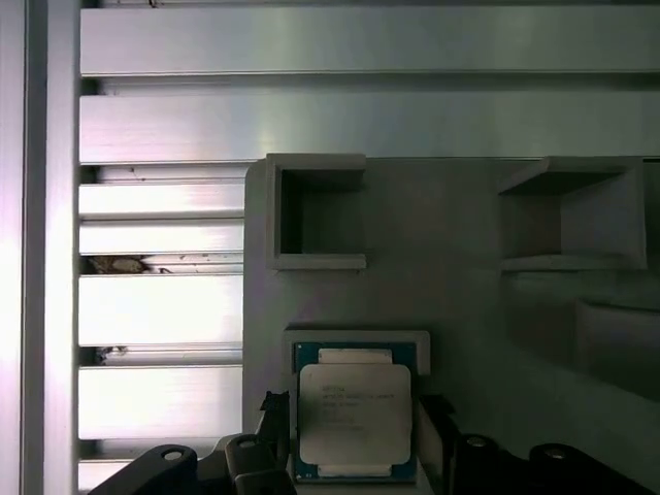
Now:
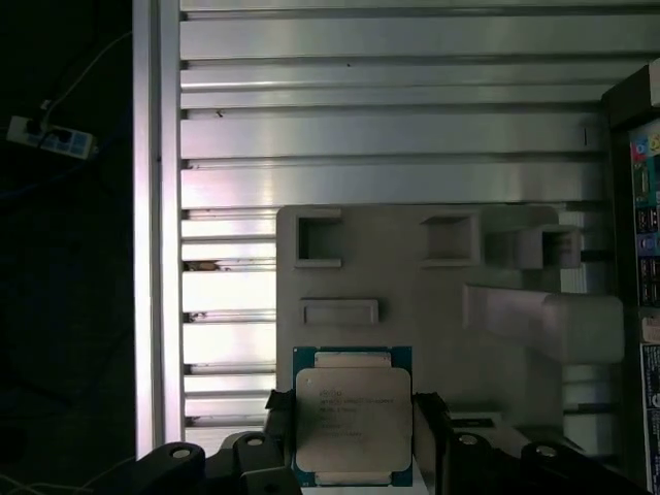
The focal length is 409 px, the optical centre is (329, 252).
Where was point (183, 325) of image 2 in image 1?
[78, 369]
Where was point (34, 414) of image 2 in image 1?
out of view
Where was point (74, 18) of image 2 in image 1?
out of view
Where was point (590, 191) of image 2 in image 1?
out of view
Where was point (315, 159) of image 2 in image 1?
[316, 80]
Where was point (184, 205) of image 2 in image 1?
[84, 158]
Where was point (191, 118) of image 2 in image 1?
[102, 6]
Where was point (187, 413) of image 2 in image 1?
out of view
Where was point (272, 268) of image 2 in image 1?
[239, 270]
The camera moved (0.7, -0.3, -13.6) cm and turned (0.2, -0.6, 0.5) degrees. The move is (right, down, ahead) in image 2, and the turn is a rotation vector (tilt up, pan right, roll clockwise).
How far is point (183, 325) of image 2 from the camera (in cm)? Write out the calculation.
Match in image 1: (78, 369)
Lens distortion: small
Without the rotation = (78, 369) rotated by (-0.2, 0.6, -0.5) degrees = (85, 372)
Parallax in x = 85 - 183 = -98 px
Pixels from centre = 85 - 329 = -244 px
Depth = (focal length * move right - pixels from centre * move ahead) / parallax = (409 * 0.7 - (-244) * (-13.6)) / (-98) = (286.3 - 3318.4) / (-98) = -3032.1 / (-98) = 30.9 cm
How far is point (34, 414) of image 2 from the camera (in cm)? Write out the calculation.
Match in image 1: out of view, so can't triangulate
Depth by eye ≈ 110.8 cm
